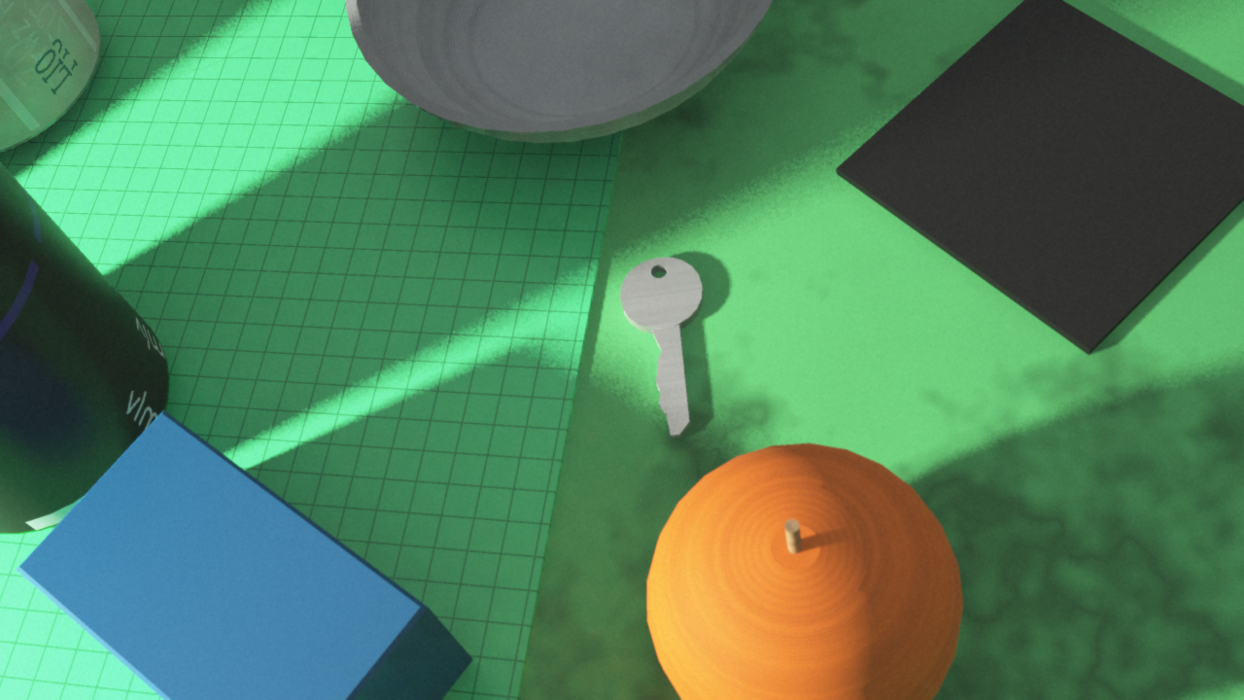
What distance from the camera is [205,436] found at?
343 mm

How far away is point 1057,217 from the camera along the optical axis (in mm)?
333

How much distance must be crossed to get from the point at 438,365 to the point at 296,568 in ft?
0.252

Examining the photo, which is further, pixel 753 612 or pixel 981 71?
pixel 981 71

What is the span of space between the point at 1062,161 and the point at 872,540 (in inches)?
5.44

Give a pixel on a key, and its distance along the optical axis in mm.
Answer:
(666, 321), 336 mm

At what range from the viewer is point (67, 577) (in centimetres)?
28.7

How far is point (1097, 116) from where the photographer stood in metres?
0.345

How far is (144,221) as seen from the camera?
380 mm

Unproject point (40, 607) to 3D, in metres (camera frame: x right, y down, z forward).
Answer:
(-0.137, 0.061, 0.327)

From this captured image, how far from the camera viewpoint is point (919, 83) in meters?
0.362

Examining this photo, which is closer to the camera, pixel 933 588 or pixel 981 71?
pixel 933 588

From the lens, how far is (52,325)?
297mm

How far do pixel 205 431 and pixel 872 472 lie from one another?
0.563 ft

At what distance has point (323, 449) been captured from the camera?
1.100 ft

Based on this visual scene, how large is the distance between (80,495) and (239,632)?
0.077m

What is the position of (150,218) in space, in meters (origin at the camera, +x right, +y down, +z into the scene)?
(-0.129, -0.036, 0.380)

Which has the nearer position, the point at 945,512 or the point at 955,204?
the point at 945,512
